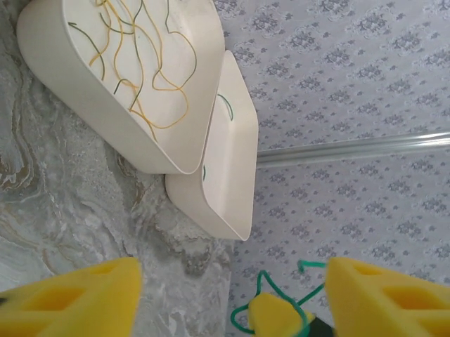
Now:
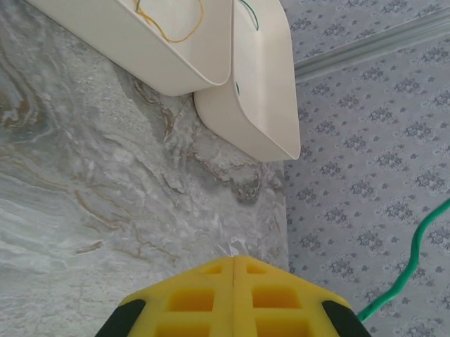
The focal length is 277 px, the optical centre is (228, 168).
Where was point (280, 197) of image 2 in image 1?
[226, 272]
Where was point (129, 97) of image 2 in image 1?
[110, 170]
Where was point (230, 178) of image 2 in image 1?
[183, 250]
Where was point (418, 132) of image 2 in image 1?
[351, 232]
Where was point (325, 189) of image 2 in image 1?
[268, 270]
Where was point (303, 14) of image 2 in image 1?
[270, 116]
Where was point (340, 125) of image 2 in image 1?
[290, 213]
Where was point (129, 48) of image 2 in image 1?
[122, 136]
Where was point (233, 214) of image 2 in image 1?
[179, 285]
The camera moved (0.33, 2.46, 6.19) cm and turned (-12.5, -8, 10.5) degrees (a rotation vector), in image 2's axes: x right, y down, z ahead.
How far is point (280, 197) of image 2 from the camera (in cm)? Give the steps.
Match in image 1: (226, 272)
Lens distortion: small
With the camera's turn undone = (226, 272) rotated by (12.5, 8, -10.5) degrees = (277, 204)
Shift in y = 204 - 197 = 7 px, too small to triangulate
Estimated depth ≈ 62.4 cm
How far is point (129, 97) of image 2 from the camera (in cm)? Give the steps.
Match in image 1: (110, 170)
Lens distortion: small
With the camera's turn undone = (110, 170) rotated by (12.5, 8, -10.5) degrees = (149, 128)
Shift in y = 128 - 97 = 31 px
Pixels from centre = 128 - 168 = -40 px
Depth = (focal length · move down - pixels from centre · move ahead) / shift = (277 · 2.46 - (-40) · 6.19) / 31 = (681.42 - (-247.6)) / 31 = 929.02 / 31 = 30.0 cm
